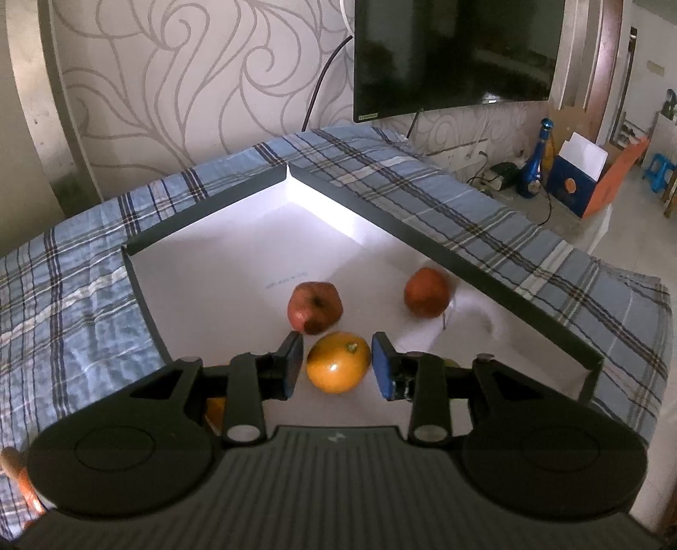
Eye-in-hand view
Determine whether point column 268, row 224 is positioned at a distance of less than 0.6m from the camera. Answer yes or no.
yes
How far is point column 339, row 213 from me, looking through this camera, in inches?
That's 10.4in.
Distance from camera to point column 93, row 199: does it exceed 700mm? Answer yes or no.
no
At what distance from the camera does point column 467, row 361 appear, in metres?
0.182m.
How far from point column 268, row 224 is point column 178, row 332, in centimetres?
12.6cm
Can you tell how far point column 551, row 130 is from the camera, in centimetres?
Approximately 83.9cm.
